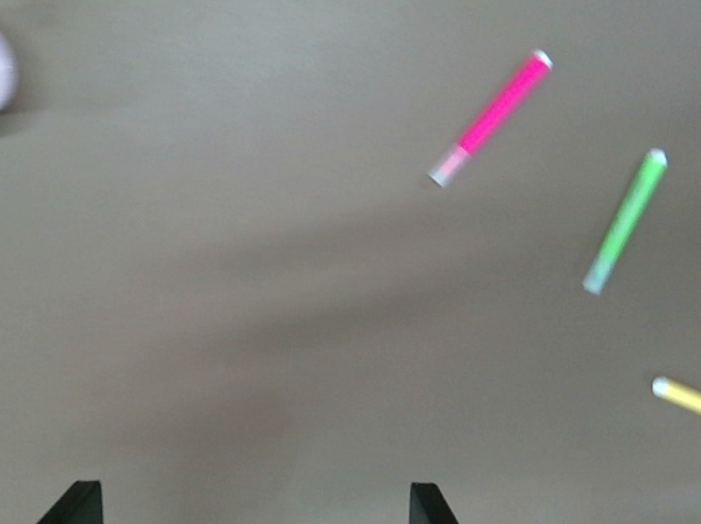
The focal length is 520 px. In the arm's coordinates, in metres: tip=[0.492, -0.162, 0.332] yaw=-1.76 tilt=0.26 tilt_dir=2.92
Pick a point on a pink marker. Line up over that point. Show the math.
Pink marker: at (536, 69)
Spot straight below the gripper: (281, 238)
Gap right in the image ≈ 0.218 m
Gap up in the image ≈ 0.142 m
Image right, in the arm's axes = (cos(yaw), sin(yaw)) = (cos(-1.76), sin(-1.76)) = (-0.188, -0.982)
Image up, in the arm's axes = (-sin(yaw), cos(yaw)) = (0.982, -0.188)
Move = gap right × image right + gap up × image up = 0.218 × (-0.188, -0.982) + 0.142 × (0.982, -0.188) = (0.098, -0.241) m
Goal = tip + move = (0.492, -0.162) + (0.098, -0.241) = (0.590, -0.403) m
Distance to move = √(0.098² + (-0.241)²) = 0.260 m
Lined up before the move (within 0.02 m)? 0.260 ≥ 0.02, so no
